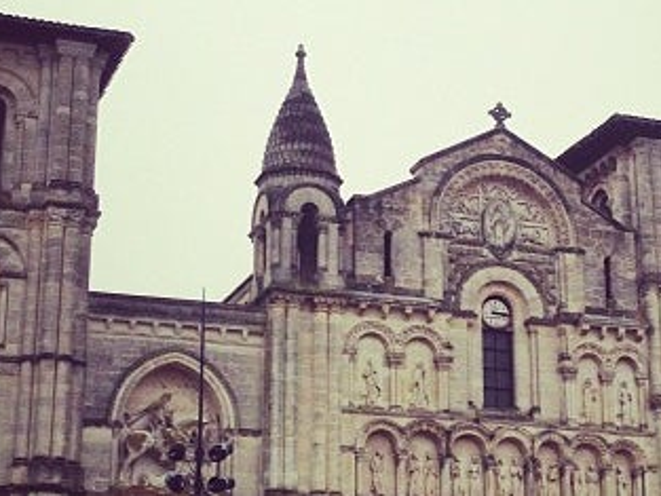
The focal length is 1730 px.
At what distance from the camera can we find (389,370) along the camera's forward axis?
4168 centimetres

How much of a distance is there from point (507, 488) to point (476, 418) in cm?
185

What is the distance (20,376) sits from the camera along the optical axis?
3833cm

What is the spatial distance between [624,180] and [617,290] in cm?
324

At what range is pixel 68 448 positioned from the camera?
1497 inches

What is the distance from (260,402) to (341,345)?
2.41 m

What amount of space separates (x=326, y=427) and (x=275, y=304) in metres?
3.12

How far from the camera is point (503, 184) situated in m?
44.4

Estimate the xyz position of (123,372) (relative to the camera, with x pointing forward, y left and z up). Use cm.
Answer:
(3952, 467, -282)

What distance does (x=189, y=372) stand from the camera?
132 feet

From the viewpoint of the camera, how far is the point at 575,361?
43.2m

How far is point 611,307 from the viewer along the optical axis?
145 ft

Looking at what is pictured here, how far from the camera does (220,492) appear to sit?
36.2 meters

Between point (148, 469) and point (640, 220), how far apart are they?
14.5 metres

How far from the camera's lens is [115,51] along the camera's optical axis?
137 feet

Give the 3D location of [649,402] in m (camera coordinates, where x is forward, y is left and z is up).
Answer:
(43.40, -8.05, -3.90)

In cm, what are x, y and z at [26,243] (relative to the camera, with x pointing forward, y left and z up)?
(3953, 684, 10)

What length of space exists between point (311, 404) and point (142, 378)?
3.95 m
